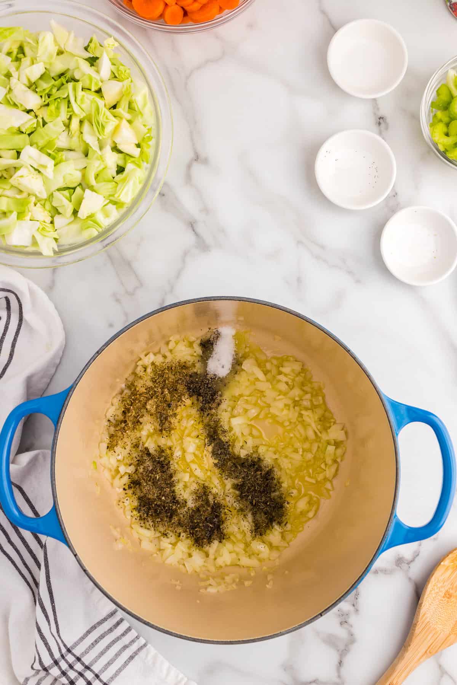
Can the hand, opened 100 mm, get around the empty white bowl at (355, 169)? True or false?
true
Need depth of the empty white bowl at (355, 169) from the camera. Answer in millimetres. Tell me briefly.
Approximately 685 mm.
